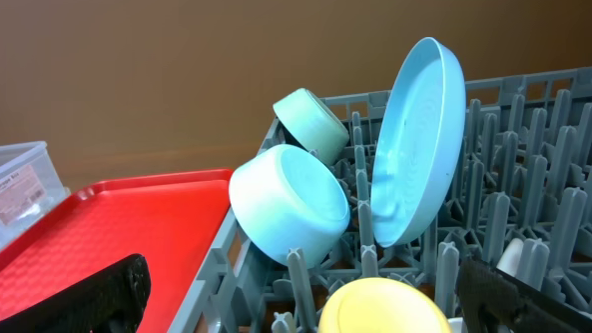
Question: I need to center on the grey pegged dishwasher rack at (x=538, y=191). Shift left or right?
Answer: right

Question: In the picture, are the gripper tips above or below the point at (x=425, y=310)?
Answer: Above

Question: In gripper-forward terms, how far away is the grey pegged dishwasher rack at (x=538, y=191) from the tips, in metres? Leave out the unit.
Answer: 0.188

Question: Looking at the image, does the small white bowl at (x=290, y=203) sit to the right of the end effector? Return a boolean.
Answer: False

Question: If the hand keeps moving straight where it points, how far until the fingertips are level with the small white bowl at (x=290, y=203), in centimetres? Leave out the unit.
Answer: 13.9

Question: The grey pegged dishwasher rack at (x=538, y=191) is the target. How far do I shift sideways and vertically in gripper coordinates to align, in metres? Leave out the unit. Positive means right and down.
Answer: [0.219, 0.087]

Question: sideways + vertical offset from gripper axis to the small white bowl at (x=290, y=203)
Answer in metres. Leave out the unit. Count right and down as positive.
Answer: [-0.011, 0.068]

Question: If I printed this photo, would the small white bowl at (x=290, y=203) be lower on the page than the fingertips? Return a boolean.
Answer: False

